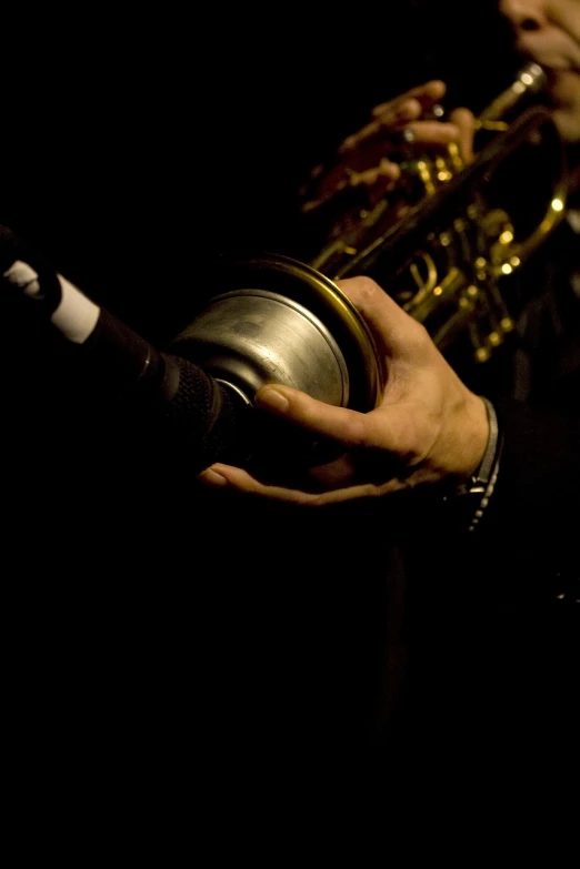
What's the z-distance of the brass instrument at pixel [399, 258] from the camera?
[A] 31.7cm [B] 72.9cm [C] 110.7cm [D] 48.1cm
[D] 48.1cm

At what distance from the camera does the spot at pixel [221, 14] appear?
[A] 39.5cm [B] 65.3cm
[B] 65.3cm

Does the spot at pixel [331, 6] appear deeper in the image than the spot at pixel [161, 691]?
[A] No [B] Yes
[B] Yes

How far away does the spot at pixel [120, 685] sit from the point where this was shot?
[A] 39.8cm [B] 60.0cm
[B] 60.0cm

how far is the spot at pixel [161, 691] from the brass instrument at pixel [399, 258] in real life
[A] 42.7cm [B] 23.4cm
[A] 42.7cm

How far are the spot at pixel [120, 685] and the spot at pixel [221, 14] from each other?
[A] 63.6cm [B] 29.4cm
[A] 63.6cm

